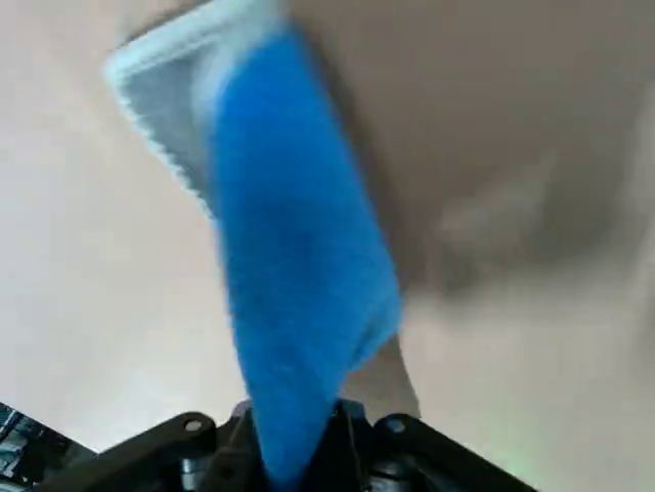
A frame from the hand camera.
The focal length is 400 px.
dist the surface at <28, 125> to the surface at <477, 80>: 127 mm
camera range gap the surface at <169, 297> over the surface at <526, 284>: 55 mm
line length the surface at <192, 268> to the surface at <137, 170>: 45 mm
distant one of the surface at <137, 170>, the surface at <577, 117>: the surface at <137, 170>
